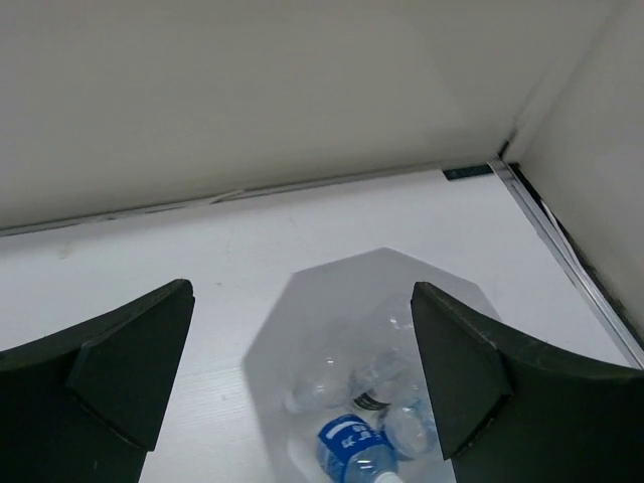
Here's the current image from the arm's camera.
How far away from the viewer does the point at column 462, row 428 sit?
Around 98 mm.
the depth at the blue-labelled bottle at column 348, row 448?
Around 382 mm.
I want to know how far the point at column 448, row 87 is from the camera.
Around 673 mm.
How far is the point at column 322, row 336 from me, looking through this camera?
Around 593 mm.
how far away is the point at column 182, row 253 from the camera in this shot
Around 660 mm.
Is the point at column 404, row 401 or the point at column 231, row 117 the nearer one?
The point at column 404, row 401.
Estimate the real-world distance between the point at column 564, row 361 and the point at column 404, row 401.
Around 370 mm.
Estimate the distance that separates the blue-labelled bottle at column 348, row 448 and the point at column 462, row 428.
Around 322 mm.
